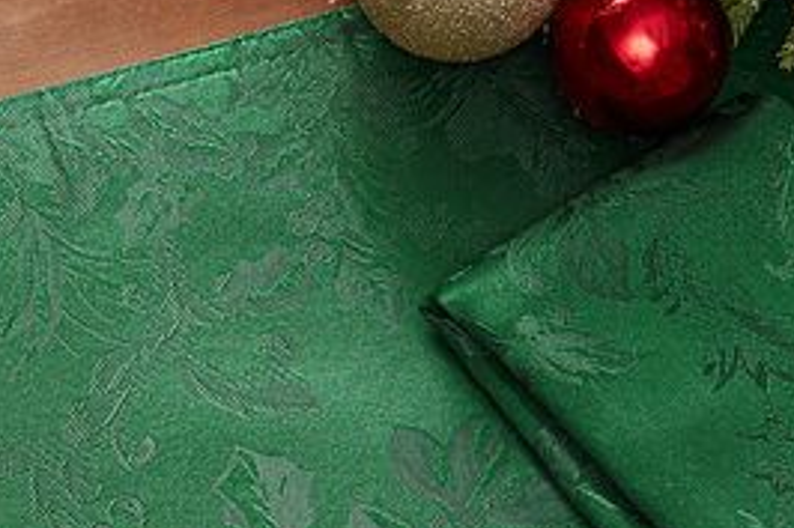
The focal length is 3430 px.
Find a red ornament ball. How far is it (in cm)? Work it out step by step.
Pixel: (640, 46)
Edges: (553, 43), (729, 52)
Size in pixels = √((729 − 553)² + (52 − 43)²) = 176 px
Actual size ≈ 4.6 cm
Depth = focal length × actual size ÷ size in pixels = 3430 × 4.6 ÷ 176 = 89.6 cm
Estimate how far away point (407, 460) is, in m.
0.896
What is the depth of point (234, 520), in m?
0.888
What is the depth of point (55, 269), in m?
0.906
